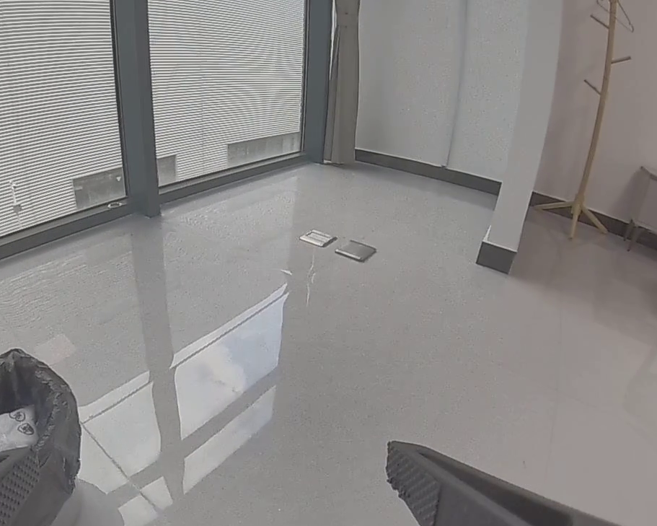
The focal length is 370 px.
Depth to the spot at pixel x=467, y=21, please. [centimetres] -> 214.6 centimetres.
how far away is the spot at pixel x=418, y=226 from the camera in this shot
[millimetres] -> 1762 millimetres.
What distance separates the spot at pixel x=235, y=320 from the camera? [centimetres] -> 97.2 centimetres.
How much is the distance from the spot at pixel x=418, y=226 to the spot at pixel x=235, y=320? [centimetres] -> 107.6 centimetres.
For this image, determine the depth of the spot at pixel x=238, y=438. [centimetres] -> 65.8 centimetres.
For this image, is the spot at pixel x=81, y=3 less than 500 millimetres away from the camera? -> No.
